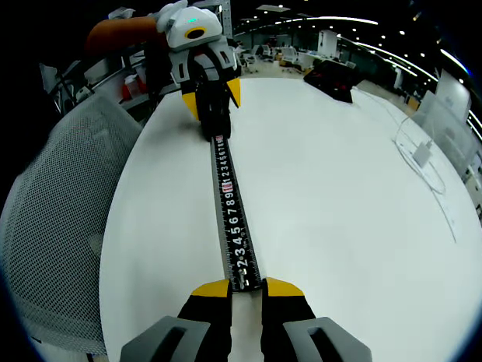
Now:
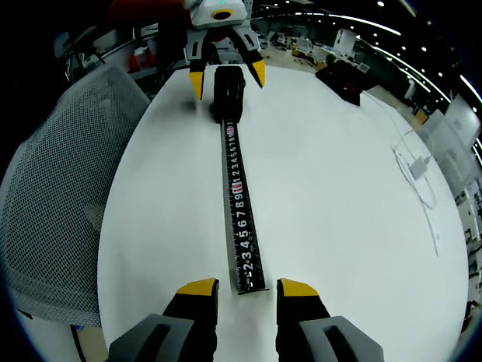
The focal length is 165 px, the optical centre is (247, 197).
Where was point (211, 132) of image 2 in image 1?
[203, 151]
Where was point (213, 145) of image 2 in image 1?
[206, 164]
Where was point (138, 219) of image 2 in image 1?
[137, 246]
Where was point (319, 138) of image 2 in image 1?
[315, 141]
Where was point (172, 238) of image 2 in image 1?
[171, 263]
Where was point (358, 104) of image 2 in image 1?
[350, 102]
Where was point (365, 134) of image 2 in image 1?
[362, 130]
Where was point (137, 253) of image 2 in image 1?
[137, 279]
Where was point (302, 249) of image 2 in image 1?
[310, 261]
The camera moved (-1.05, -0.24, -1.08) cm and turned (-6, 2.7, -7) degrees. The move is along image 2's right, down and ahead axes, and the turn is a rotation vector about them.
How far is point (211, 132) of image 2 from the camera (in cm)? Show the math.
Same point in image 1: (203, 151)
Lens distortion: too large to triangulate
Depth: about 23.0 cm
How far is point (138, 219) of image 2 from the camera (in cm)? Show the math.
Same point in image 1: (137, 246)
Lens distortion: too large to triangulate
Depth: about 15.4 cm
